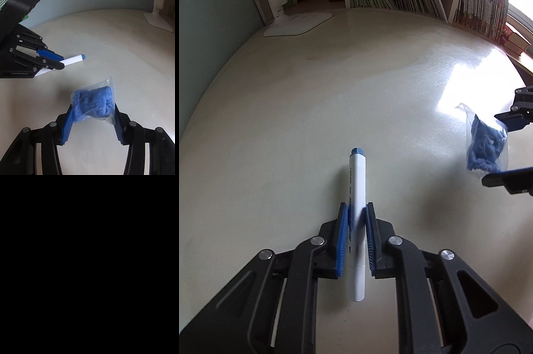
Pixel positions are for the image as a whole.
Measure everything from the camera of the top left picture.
(1) Is the point at (43, 20) set back farther from the camera than the point at (67, 84)? (Y/N)
Solution: Y
(2) Could you work out the distance between the point at (64, 7) and the marker near (74, 58) (millimeters)?
Solution: approx 384mm
(3) What's the camera depth reading for the marker near (74, 58) (millimeters)?
Solution: Close to 186mm.
(4) Which is closest to the camera between the point at (83, 30) and the point at (64, 7)?
Solution: Pretty sure it's the point at (83, 30).
(5) Could you estimate how far the point at (156, 29) is from the camera (millimeters)?
Solution: It's roughly 219mm from the lens.
